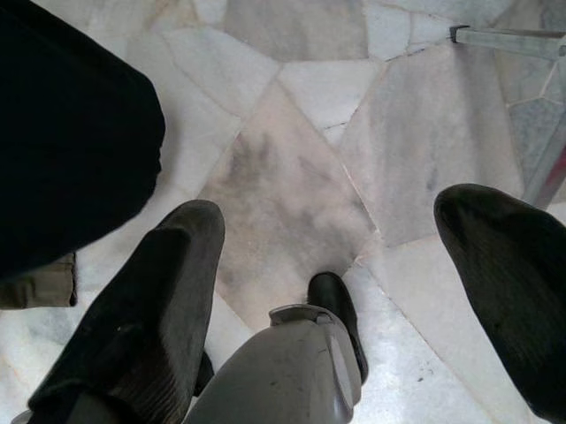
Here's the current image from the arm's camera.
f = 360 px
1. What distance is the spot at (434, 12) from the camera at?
60.5 cm.
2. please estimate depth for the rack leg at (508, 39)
49.3 cm.
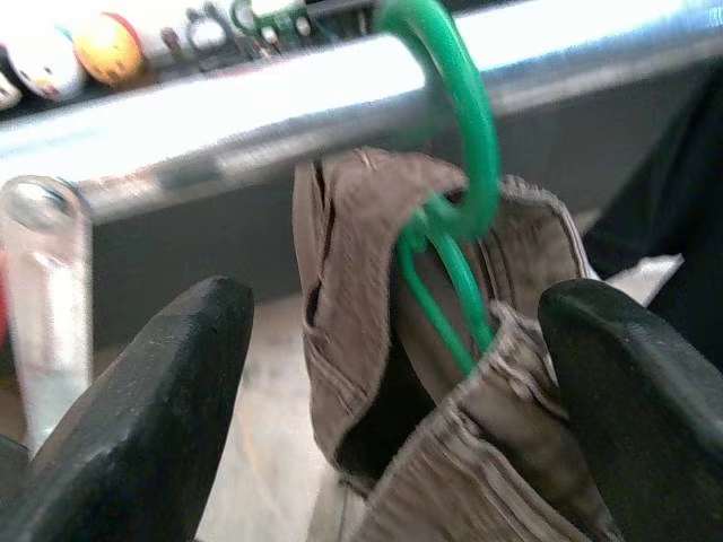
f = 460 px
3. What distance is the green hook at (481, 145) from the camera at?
9.1 cm.
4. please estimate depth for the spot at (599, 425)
7.6 cm.
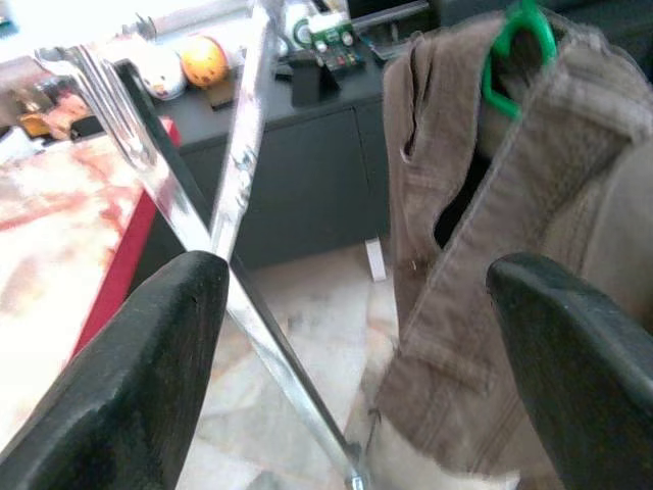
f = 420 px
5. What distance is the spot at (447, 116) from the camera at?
23.5 cm.
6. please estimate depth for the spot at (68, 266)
27.1 cm.
